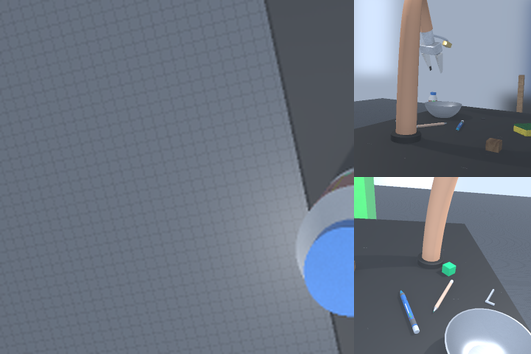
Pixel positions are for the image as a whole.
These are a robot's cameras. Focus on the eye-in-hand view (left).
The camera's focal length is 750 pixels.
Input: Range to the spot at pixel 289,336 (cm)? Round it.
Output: 104 cm
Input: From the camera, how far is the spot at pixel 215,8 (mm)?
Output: 1007 mm
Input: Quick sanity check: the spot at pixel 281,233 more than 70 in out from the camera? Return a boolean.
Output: false
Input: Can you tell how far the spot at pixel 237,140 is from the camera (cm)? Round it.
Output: 102 cm
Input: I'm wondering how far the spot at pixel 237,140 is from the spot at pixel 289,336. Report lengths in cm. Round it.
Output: 28 cm
